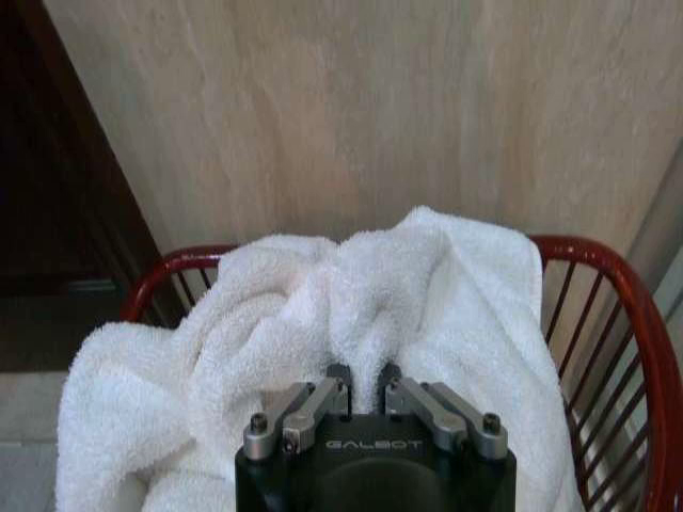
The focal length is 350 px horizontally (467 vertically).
Input: From this vantage point, how far off is the spot at column 102, row 386? Answer in centimetres. Return JSON.
Output: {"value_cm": 20.3}
Input: What's the camera depth reading for the spot at column 334, row 222? Answer in centimetres. Return JSON.
Output: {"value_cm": 36.6}
Input: At what distance from the camera does the spot at column 174, row 412 appear? Answer in centimetres. Return JSON.
Output: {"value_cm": 20.3}
Input: Estimate depth: the spot at column 181, row 257. Answer in centimetres. Return JSON.
Output: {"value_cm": 30.4}
